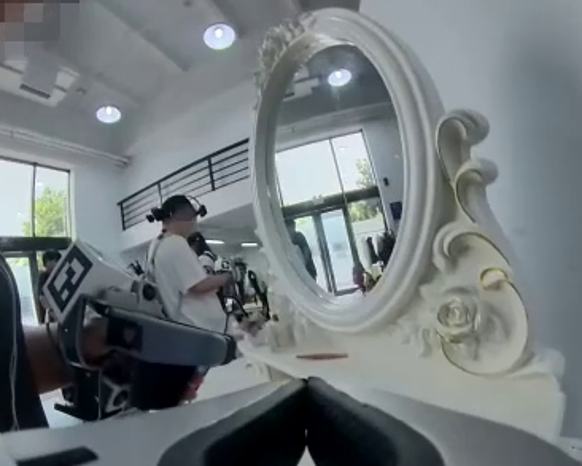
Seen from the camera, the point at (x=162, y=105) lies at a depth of 5.19 metres.
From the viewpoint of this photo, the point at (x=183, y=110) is 5.14 metres away.
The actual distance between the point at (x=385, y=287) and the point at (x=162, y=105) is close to 6.62 metres.
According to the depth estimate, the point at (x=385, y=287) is 0.33 metres from the camera.
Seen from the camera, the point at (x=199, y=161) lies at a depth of 5.14 metres.
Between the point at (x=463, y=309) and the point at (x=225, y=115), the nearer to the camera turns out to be the point at (x=463, y=309).
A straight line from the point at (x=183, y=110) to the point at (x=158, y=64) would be 1.17 metres long.
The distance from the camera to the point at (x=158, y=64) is 4.21 metres.
